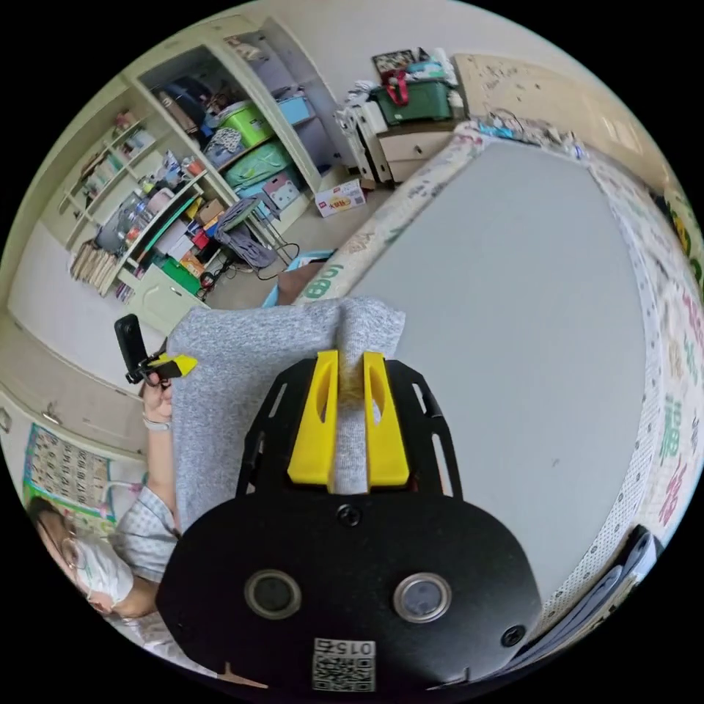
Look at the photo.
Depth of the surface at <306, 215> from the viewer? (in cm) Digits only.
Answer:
177.2
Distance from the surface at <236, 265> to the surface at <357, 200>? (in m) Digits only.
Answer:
1.353
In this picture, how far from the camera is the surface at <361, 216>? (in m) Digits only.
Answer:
1.411
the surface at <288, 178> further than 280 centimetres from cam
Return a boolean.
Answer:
false
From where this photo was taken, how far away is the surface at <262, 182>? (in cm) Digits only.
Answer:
146.3
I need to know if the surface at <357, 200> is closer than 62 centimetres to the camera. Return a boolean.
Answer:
false
